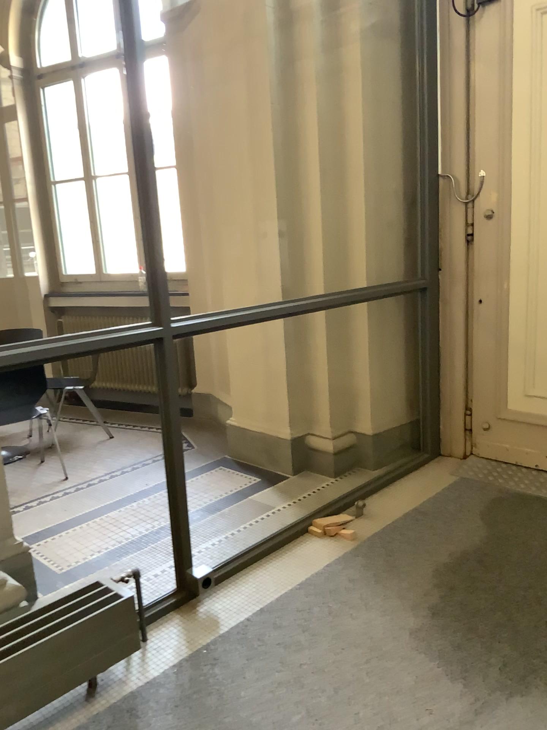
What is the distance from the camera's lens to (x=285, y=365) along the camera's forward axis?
3.74 m

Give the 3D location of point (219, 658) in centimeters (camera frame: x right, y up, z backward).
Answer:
(-20, -105, -216)

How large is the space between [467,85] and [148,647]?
329 cm

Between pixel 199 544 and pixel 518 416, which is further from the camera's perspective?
pixel 518 416

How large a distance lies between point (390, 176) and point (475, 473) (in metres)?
1.85

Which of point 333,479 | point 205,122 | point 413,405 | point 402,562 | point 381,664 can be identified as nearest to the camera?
point 381,664

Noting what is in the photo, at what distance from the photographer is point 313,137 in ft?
11.6

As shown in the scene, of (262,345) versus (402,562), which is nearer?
(402,562)

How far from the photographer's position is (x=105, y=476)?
3.97 m

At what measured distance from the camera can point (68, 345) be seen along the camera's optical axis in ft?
6.70

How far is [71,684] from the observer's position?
6.37ft

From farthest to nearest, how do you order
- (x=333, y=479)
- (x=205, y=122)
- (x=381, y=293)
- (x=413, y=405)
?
(x=205, y=122)
(x=413, y=405)
(x=333, y=479)
(x=381, y=293)

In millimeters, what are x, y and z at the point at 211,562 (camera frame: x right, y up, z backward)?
(-282, -878, -2688)

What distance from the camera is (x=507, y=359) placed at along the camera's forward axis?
3.60 m

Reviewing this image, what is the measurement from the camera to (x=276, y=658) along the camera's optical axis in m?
2.14

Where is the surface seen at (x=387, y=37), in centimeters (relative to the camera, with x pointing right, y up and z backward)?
(65, 187, -349)

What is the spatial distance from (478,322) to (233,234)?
1.62 m

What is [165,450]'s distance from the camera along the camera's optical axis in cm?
240

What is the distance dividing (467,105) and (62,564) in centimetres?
327

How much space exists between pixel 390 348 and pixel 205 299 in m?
1.64

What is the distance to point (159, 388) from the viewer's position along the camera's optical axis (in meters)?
2.40

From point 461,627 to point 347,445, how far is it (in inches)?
64.3
